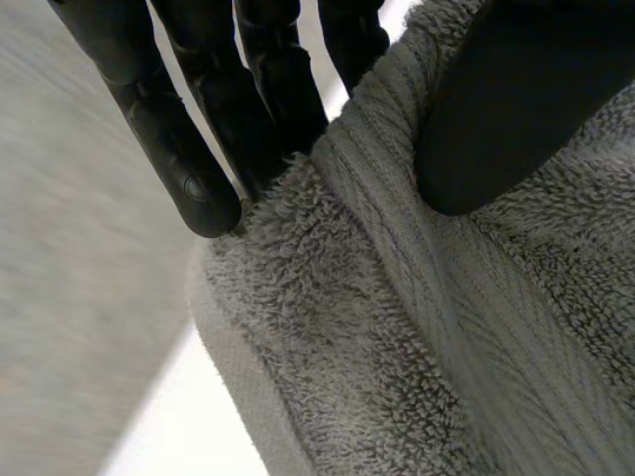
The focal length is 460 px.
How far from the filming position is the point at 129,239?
57.6cm

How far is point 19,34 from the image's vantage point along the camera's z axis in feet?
1.664

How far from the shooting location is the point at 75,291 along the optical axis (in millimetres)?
546

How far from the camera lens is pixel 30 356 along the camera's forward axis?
1.721 feet

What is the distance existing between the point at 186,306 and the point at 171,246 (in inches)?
3.24

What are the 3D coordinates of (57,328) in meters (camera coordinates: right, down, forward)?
(-0.297, 0.103, 0.537)

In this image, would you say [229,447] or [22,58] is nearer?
[229,447]

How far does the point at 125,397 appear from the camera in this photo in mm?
580

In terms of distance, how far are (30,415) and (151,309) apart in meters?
0.167

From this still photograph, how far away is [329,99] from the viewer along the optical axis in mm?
710

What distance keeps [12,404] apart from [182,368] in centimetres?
17.9

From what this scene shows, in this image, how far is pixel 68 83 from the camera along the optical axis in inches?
21.04

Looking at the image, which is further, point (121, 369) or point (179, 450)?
point (121, 369)

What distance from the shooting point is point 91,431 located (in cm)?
56.0

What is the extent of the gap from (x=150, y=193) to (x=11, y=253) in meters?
0.162

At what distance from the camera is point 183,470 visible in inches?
16.90

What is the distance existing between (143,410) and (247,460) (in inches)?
10.63

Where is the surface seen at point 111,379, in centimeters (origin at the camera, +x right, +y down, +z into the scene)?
(-24.9, 17.2, 57.0)

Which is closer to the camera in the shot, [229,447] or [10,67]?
[229,447]

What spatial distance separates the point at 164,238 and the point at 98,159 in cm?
12.2

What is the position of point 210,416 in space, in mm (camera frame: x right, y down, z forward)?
(-101, 169, 443)
